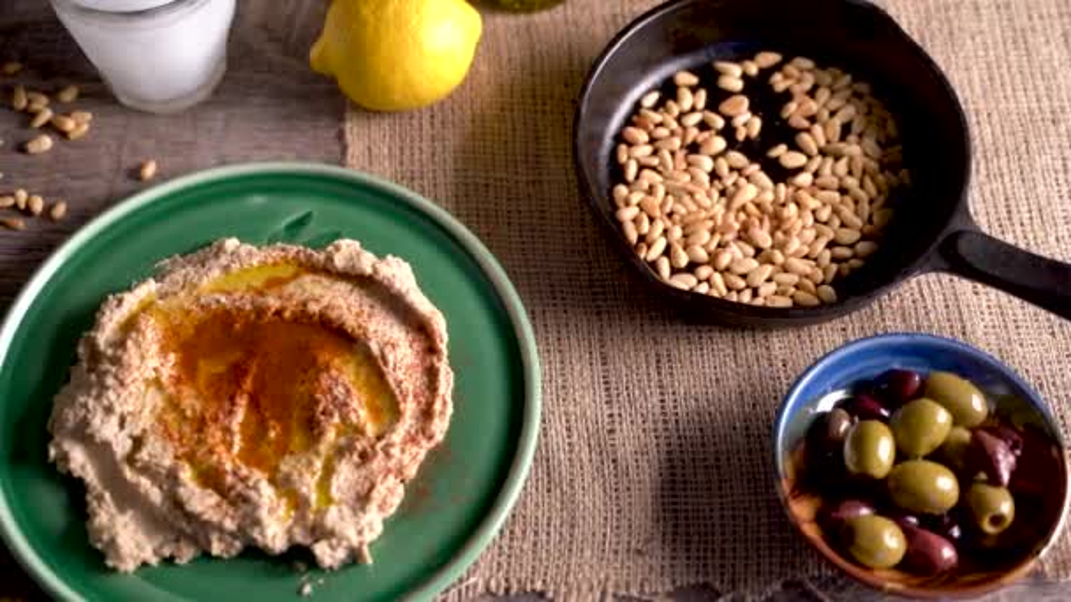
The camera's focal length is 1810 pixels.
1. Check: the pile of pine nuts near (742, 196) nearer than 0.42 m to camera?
No.
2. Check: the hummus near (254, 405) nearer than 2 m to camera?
Yes.
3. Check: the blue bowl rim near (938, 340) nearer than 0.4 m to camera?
No.
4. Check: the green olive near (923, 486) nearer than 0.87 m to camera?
Yes.
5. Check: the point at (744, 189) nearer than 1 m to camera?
Yes.
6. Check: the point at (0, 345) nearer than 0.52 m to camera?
No.
